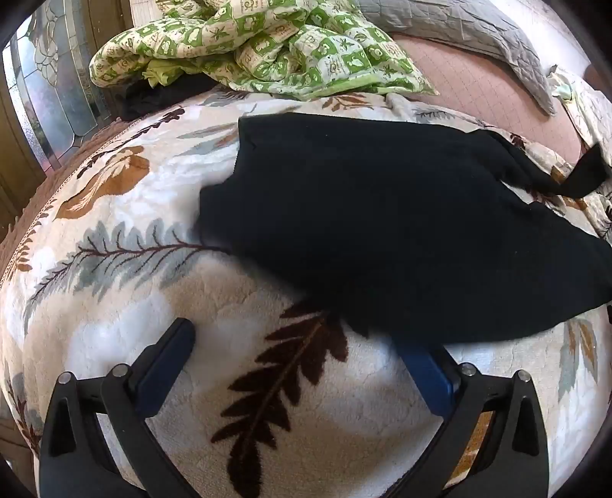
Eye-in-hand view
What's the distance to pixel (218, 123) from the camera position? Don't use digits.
twenty-six centimetres
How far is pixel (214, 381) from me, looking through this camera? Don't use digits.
nine centimetres
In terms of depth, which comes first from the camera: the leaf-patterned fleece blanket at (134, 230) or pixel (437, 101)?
the leaf-patterned fleece blanket at (134, 230)
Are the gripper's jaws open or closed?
The jaws are open, with a wide gap between them.
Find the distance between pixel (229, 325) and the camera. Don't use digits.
ten centimetres
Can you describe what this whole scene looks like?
A black piece of fabric lies on a bed covered with a pale blanket printed with brown and grey leaves. Pillows and a bunched-up green and white cloth sit toward the back, and a patterned glass panel is visible at the upper left. The two dark jaws of a gripper reach in from the bottom of the picture.
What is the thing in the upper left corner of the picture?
It is a decorative glass panel with dark lines dividing it into patterned pieces.
